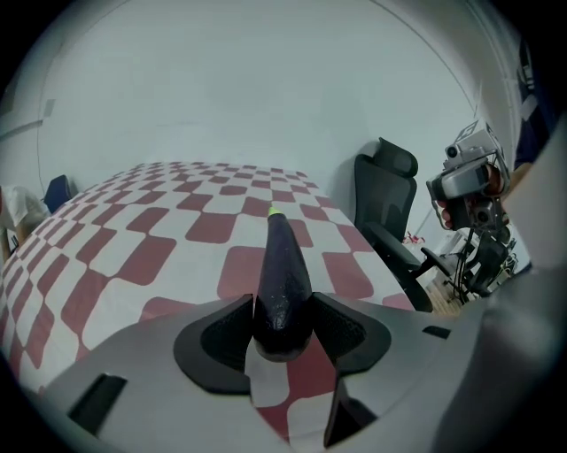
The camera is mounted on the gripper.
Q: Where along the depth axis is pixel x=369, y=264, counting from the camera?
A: 20.0 cm.
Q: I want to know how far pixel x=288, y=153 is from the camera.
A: 65.6 cm.
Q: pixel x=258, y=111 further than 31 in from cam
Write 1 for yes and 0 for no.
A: 0
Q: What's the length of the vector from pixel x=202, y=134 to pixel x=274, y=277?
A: 78.8 cm.
